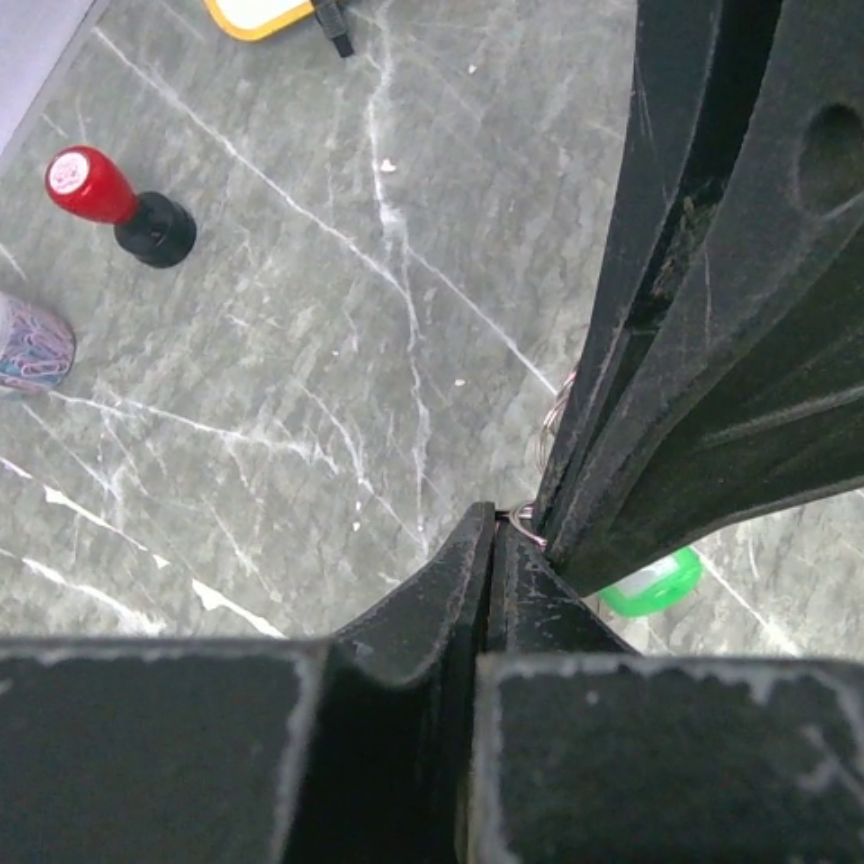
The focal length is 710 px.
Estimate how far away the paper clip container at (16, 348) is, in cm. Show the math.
True size ≈ 5.2 cm
Endpoints: (16, 297), (16, 389)
Size in the image = 389 - 297 = 92 px
Depth = focal length × true size / size in the image = 710 × 5.2 / 92 = 40.1 cm
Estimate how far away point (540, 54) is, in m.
0.406
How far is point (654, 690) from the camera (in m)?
0.034
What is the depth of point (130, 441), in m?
0.407
